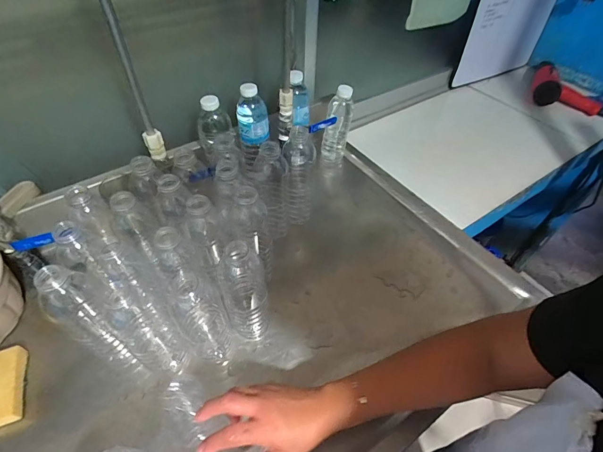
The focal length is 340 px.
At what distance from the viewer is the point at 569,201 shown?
4.260ft

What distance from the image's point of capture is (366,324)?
1.825 feet

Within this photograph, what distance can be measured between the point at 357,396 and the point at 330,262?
0.910 feet

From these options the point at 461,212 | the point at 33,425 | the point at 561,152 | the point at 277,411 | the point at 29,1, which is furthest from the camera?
the point at 461,212

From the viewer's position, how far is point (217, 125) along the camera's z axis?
0.613 meters

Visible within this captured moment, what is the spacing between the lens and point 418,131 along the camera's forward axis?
1.081 meters

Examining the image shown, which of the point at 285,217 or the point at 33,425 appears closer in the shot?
the point at 33,425

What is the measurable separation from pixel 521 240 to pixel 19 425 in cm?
172.1

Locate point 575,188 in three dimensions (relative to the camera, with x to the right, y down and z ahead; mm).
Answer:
(1001, -139, 1238)

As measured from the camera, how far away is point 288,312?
562mm

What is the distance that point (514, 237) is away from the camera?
1.479 meters

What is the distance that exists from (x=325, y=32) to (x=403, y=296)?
65.2 cm

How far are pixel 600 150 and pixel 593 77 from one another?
0.822 ft

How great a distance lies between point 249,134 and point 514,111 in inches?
38.30

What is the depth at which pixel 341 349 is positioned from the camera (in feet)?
1.729

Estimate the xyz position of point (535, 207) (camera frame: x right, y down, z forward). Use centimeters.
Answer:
(92.6, -7.4, 134.3)

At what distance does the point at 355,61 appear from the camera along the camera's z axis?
39.75 inches

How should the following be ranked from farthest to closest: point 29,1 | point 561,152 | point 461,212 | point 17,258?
1. point 461,212
2. point 561,152
3. point 29,1
4. point 17,258

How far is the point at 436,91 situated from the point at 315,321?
882 millimetres

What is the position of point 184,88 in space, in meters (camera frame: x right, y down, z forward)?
(-0.253, -0.296, 0.731)

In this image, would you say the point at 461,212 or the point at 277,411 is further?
the point at 461,212

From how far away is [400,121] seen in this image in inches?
40.85
